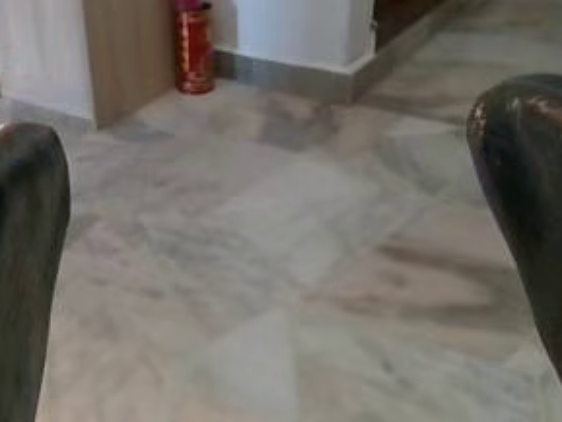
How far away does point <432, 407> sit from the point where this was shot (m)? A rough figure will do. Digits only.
1.10

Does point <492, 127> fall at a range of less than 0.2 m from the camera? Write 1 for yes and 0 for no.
1

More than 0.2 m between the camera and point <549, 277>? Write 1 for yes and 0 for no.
0

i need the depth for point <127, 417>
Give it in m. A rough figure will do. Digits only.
1.05

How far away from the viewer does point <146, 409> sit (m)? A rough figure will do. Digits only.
1.07

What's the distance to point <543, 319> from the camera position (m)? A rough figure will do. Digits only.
0.10

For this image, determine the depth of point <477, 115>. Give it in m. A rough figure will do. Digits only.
0.11

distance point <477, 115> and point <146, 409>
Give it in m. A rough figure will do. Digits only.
1.02

